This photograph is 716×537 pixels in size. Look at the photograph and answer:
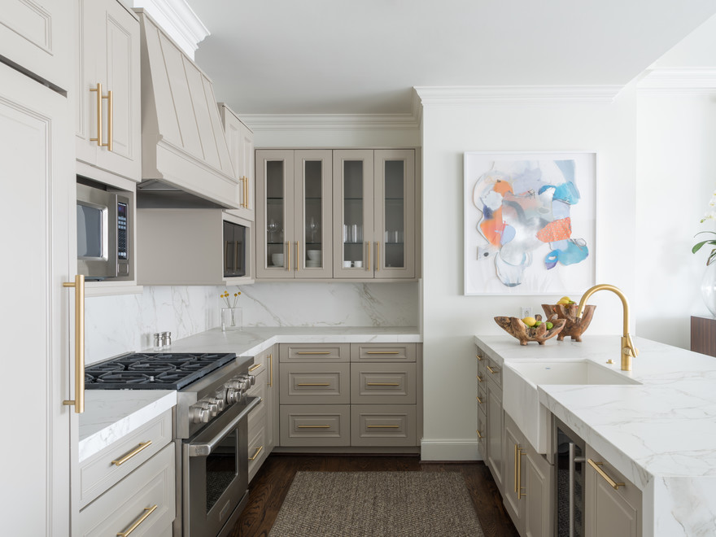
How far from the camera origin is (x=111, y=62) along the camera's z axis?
68.5 inches

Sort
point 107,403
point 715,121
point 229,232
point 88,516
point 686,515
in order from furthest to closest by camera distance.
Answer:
point 715,121
point 229,232
point 107,403
point 88,516
point 686,515

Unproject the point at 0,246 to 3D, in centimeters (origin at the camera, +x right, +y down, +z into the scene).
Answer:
(-67, -4, 95)

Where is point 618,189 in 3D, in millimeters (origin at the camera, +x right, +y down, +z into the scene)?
(1809, -544, 3427)

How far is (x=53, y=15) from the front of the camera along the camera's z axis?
3.63 feet

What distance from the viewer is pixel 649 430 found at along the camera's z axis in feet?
4.15

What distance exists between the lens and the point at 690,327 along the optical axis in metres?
3.74

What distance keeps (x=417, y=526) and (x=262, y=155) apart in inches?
108

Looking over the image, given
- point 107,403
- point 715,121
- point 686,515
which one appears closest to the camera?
point 686,515

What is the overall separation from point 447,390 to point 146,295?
82.1 inches

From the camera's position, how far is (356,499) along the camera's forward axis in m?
2.94

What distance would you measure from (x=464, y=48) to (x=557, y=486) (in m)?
2.30

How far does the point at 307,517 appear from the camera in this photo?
274 cm

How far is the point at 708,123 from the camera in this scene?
3738 mm

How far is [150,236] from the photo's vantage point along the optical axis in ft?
9.26

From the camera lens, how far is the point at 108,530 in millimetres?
1458

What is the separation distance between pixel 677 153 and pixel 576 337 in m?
1.82

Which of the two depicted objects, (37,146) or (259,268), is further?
(259,268)

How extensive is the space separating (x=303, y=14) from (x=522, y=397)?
6.79 feet

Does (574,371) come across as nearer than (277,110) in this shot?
Yes

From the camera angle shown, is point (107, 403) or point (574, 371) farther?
point (574, 371)

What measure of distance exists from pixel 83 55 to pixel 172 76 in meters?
0.57

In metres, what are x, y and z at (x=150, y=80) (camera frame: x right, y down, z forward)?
(-0.80, -0.72, 1.95)
